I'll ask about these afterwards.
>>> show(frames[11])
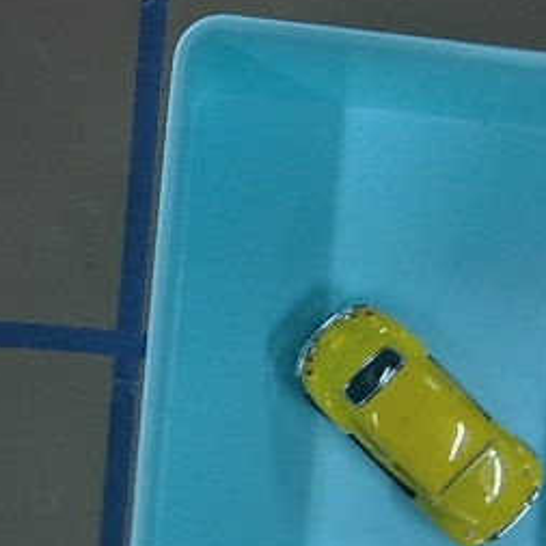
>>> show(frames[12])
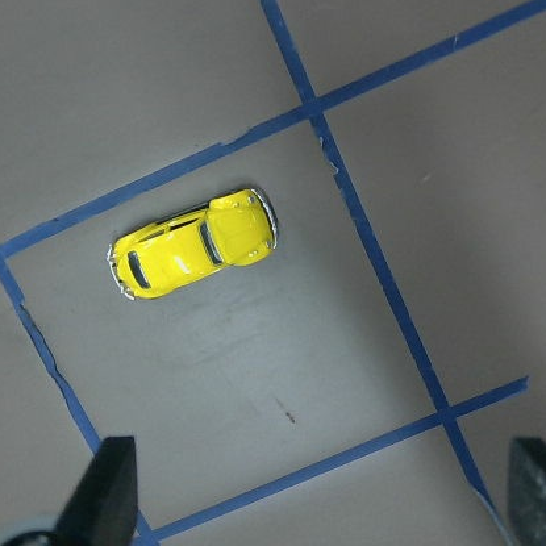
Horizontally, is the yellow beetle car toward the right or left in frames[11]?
right
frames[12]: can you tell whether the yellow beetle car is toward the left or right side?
left
